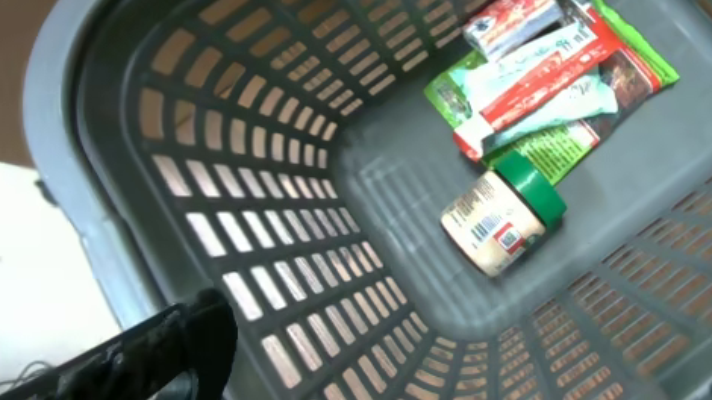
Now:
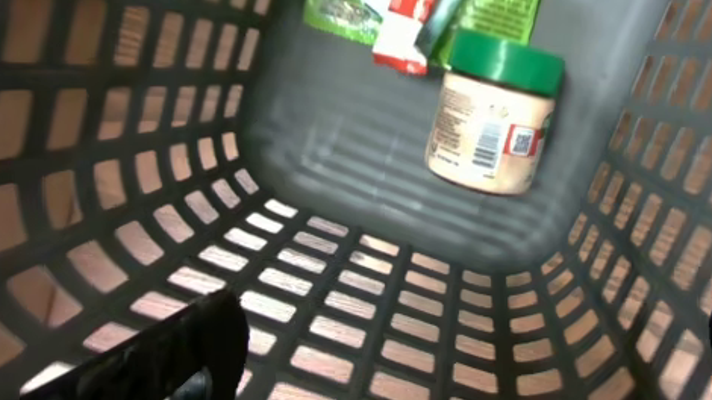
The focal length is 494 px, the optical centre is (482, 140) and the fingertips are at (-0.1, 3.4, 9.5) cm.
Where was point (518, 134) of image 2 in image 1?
[510, 231]
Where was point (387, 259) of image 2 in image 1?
[370, 265]
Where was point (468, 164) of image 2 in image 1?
[467, 230]
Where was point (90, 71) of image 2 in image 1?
[300, 26]
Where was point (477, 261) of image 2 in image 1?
[427, 314]
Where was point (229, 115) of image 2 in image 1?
[343, 114]
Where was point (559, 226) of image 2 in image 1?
[498, 326]
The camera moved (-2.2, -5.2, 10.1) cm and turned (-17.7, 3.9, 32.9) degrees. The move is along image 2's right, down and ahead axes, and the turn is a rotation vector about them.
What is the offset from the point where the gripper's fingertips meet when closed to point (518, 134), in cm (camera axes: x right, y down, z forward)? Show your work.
In image 1: (510, 231)
Lens distortion: small
Without the rotation = (510, 231) rotated by (17.7, -3.9, -32.9) degrees = (480, 65)
Parallax in y = 65 − 134 = -69 px
Pixels from centre = 65 − 140 = -75 px
Depth = (focal length × move down − pixels from centre × move ahead) ÷ parallax = (494 × (-5.2) − (-75) × 10.1) ÷ (-69) = (-2568.8 − (-757.5)) ÷ (-69) = -1811.3 ÷ (-69) = 26.3 cm
Right of the camera = (x − centre x) × depth ÷ focal length = (518 − 482) × 26.3 ÷ 494 = 1.9 cm
Down from the camera = (y − centre y) × depth ÷ focal length = (134 − 140) × 26.3 ÷ 494 = -0.3 cm
From the fingertips = (right, down, depth) − fingertips = (1.9, -0.3, 26.3) − (-0.1, 3.4, 9.5) = (2.0, -3.7, 16.8) cm
Between the fingers? no
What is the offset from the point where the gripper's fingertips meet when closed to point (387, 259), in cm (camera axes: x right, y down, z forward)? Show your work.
In image 1: (370, 265)
Lens distortion: small
Without the rotation = (370, 265) rotated by (17.7, -3.9, -32.9) degrees = (383, 167)
Parallax in y = 167 − 259 = -92 px
Pixels from centre = 167 − 140 = 27 px
Depth = (focal length × move down − pixels from centre × move ahead) ÷ parallax = (494 × (-5.2) − 27 × 10.1) ÷ (-92) = (-2568.8 − 272.7) ÷ (-92) = -2841.5 ÷ (-92) = 30.9 cm
Right of the camera = (x − centre x) × depth ÷ focal length = (387 − 482) × 30.9 ÷ 494 = -5.9 cm
Down from the camera = (y − centre y) × depth ÷ focal length = (259 − 140) × 30.9 ÷ 494 = 7.4 cm
From the fingertips = (right, down, depth) − fingertips = (-5.9, 7.4, 30.9) − (-0.1, 3.4, 9.5) = (-5.8, 4.0, 21.4) cm
Between the fingers? no
